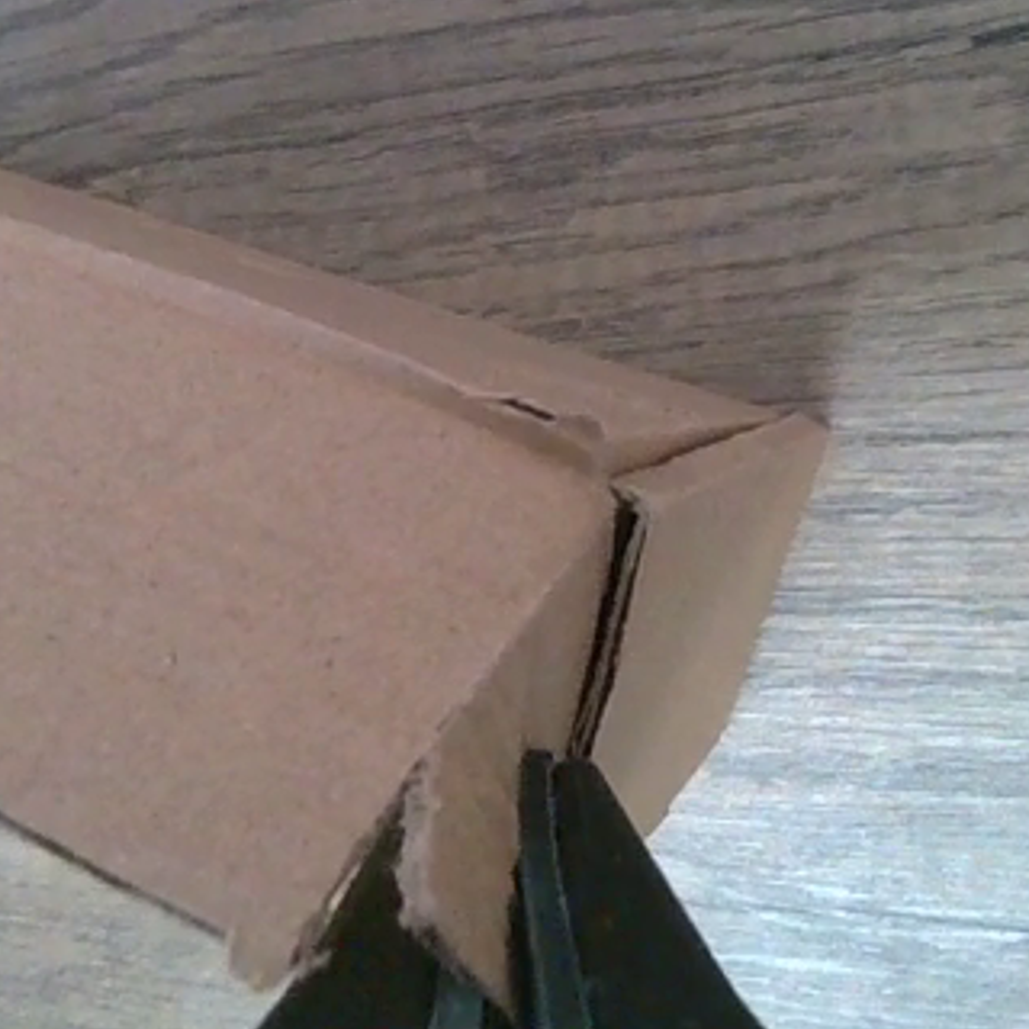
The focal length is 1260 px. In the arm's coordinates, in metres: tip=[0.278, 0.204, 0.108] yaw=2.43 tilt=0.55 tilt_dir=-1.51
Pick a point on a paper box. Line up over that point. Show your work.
Paper box: pixel (210, 551)
Going straight down, the gripper lands at: (756, 593)
Offset right in the image ≈ -0.015 m
Offset up in the image ≈ 0.023 m
Image right, in the arm's axes = (cos(yaw), sin(yaw)) = (cos(2.43), sin(2.43)) = (-0.757, 0.653)
Image up, in the arm's axes = (-sin(yaw), cos(yaw)) = (-0.653, -0.757)
Move = offset right * image right + offset up * image up = -0.015 * (-0.757, 0.653) + 0.023 * (-0.653, -0.757) = (-0.004, -0.027) m
New position = tip + move = (0.278, 0.204) + (-0.004, -0.027) = (0.274, 0.177) m
Distance to move = sqrt((-0.004)^2 + (-0.027)^2) = 0.027 m
Already lined up (within 0.02 m)? 0.027 >= 0.02, so no
